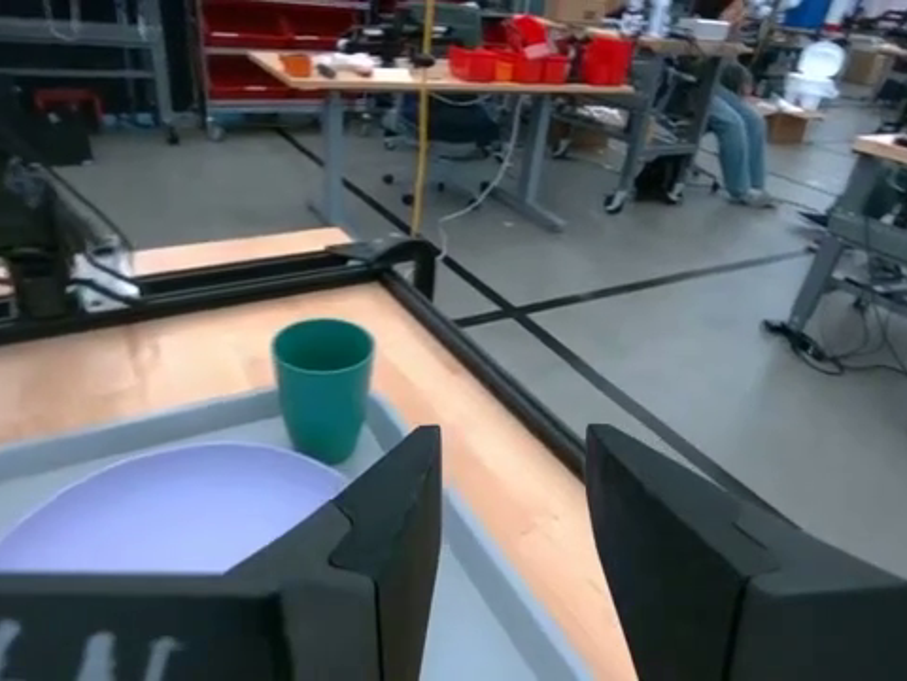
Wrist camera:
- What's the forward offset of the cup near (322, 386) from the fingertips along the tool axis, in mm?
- Around 320 mm forward.
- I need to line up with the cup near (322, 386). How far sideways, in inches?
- 4.3 in left, more or less.
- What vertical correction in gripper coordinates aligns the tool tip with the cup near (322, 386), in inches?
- It's 5.3 in down in the gripper's frame.
